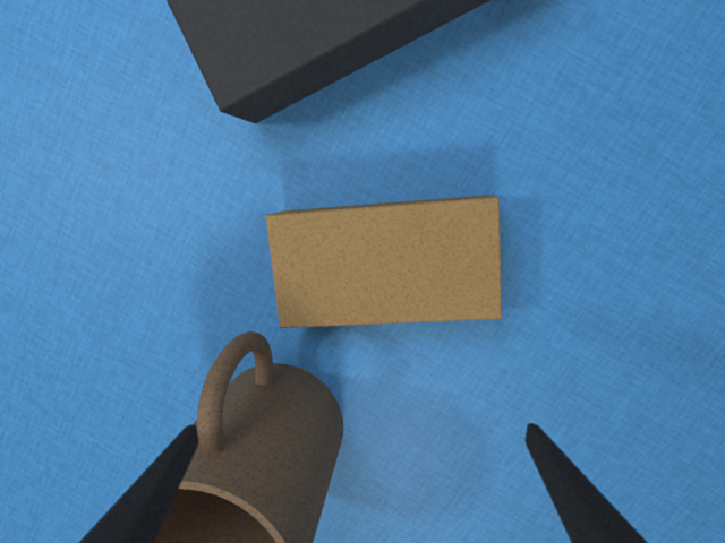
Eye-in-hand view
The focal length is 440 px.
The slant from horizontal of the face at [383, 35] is 90°.
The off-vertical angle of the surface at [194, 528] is 0°.
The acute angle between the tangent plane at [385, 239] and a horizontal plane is 0°.
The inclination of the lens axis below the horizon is 76°.
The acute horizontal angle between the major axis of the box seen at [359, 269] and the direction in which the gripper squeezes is 5°.
